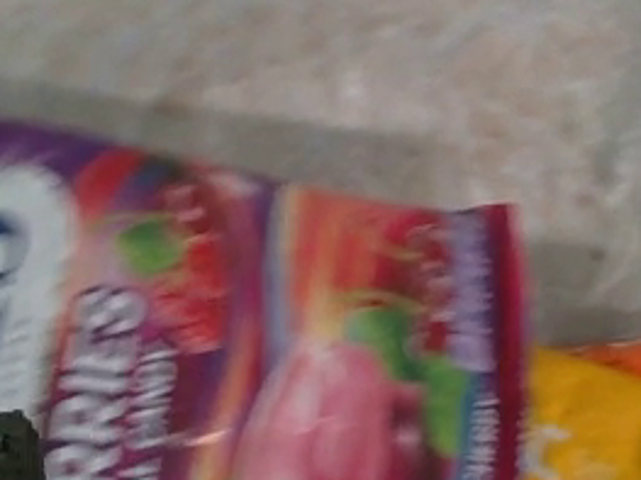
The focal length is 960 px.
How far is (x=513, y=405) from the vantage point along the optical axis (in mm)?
223

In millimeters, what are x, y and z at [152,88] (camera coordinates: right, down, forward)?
(-41, -37, 232)

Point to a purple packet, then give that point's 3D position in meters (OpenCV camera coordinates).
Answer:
(142, 398), at (-0.033, 0.029, 0.186)

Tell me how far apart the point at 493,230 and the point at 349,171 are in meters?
0.045

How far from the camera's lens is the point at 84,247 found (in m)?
0.188

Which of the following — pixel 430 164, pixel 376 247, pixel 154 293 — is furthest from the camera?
pixel 430 164

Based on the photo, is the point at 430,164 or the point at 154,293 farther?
the point at 430,164

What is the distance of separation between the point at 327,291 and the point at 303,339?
1.2 cm

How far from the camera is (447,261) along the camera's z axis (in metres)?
0.222

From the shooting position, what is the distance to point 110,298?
18.7 cm

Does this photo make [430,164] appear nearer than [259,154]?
No

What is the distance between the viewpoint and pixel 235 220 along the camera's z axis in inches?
8.02

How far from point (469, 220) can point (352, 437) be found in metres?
0.062

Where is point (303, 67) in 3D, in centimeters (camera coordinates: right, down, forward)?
(-0.4, -4.6, 25.3)

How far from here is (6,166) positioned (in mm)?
188

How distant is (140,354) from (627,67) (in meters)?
0.205

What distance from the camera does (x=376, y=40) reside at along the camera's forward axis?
0.869 ft

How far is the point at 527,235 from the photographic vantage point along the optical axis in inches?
11.36
